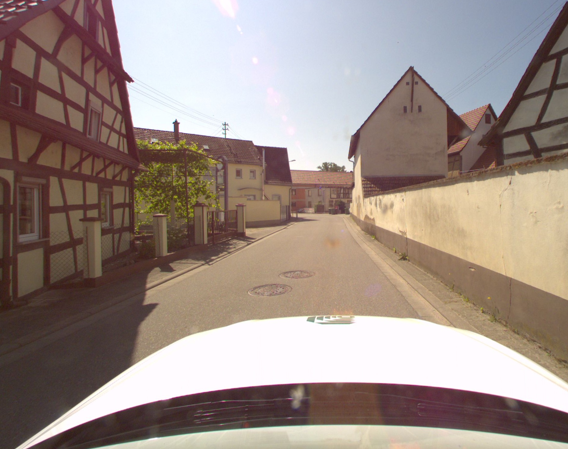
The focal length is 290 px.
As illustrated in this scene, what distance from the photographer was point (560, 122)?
671 cm

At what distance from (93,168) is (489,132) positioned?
37.5ft

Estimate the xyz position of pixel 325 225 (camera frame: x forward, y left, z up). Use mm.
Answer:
(22833, -3440, -58)

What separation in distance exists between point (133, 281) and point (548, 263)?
7469 millimetres

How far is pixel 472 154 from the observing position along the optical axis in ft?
82.4

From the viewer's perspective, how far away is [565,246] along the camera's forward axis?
2.27 meters

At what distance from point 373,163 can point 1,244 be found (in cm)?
1531

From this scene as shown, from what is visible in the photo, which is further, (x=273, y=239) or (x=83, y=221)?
(x=273, y=239)

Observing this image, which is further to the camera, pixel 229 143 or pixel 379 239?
pixel 229 143

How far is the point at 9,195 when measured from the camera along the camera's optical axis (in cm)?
519

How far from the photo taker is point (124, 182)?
10388 mm

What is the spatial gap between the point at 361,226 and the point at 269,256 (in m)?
9.34

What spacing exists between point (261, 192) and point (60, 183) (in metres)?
25.1

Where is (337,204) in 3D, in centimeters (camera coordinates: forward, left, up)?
(5334, -1027, 363)

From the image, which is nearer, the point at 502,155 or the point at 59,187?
the point at 59,187

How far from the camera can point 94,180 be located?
26.9 ft

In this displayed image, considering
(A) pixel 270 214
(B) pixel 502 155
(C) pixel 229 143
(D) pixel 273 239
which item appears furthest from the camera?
(C) pixel 229 143

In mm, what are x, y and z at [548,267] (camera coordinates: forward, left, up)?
(2488, -2528, -415)

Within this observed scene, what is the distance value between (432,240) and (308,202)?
6043 centimetres

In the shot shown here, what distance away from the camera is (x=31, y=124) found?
208 inches

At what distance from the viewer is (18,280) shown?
5546 mm

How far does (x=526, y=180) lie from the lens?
2708 millimetres

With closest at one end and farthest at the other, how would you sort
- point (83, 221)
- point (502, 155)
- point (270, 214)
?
point (83, 221), point (502, 155), point (270, 214)
